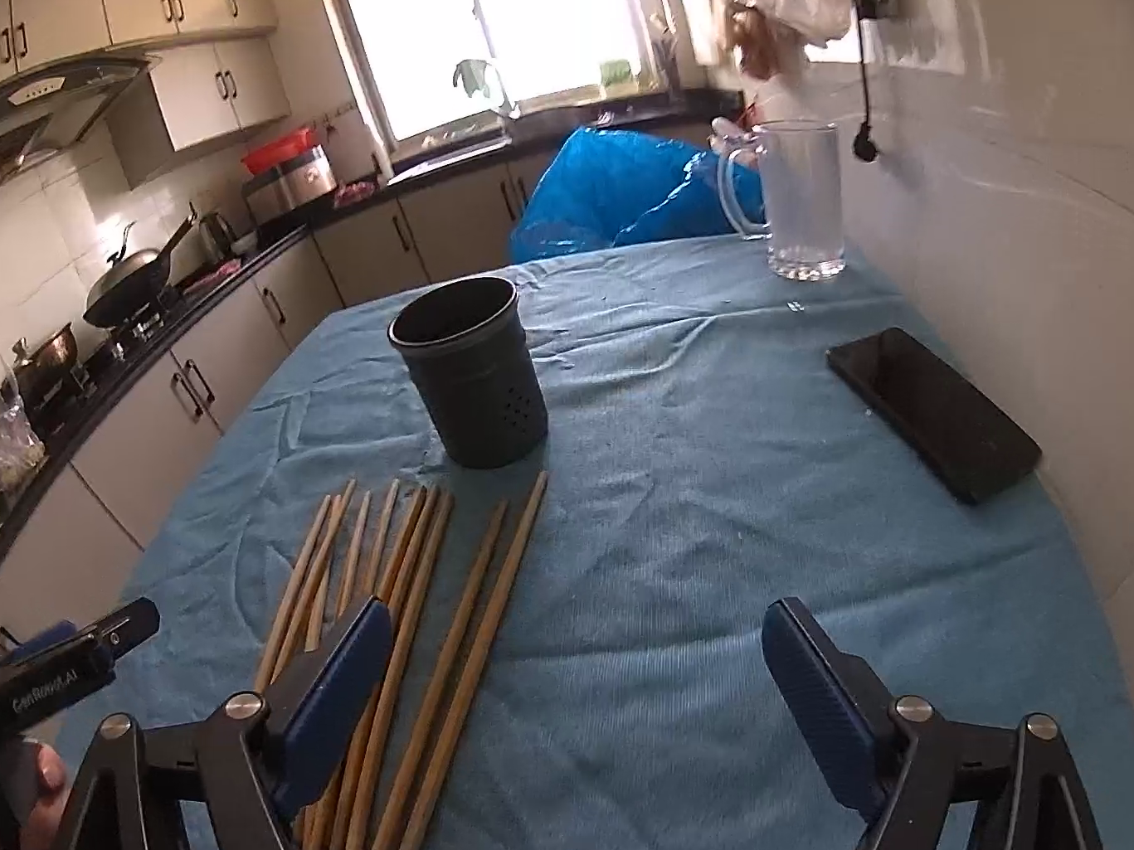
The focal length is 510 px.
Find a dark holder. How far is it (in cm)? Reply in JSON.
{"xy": [476, 336], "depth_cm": 26.5}
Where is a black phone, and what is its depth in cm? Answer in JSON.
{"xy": [960, 434], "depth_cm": 24.2}
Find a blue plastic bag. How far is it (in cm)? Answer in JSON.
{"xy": [610, 190], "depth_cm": 76.5}
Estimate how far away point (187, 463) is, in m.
0.95
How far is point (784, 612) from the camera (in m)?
0.10
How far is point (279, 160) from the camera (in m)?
1.49
